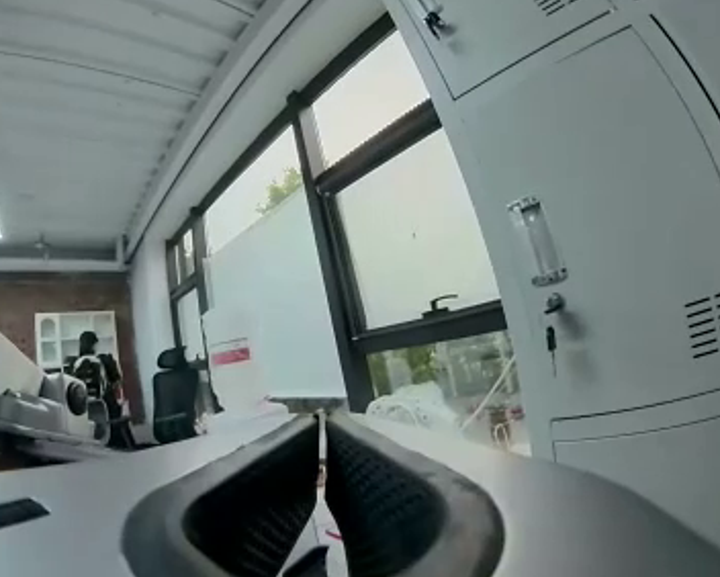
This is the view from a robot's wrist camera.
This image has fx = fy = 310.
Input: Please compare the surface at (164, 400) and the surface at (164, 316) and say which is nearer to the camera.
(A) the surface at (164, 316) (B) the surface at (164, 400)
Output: B
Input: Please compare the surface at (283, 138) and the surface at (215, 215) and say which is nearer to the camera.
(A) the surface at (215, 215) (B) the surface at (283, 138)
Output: B
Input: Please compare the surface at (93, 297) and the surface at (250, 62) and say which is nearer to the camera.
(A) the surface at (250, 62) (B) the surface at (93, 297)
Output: A
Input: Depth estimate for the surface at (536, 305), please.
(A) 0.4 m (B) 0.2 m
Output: A
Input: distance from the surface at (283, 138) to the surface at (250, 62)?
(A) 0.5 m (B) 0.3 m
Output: A
